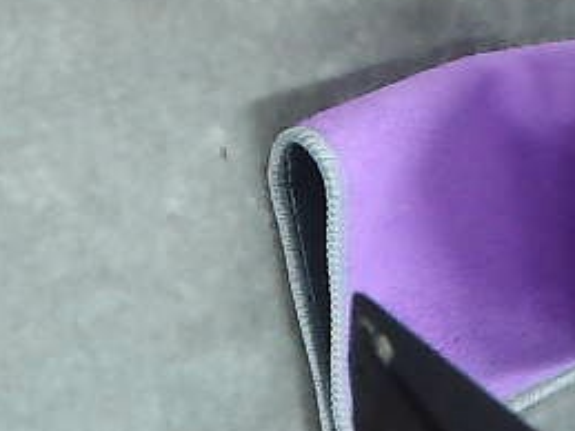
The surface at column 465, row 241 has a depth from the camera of 11.9 in.
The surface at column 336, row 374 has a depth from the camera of 11.8 in.
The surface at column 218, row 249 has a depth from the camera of 11.4 in.
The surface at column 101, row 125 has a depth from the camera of 10.4 in.
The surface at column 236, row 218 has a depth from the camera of 11.4 in.
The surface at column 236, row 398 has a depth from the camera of 11.7 in.
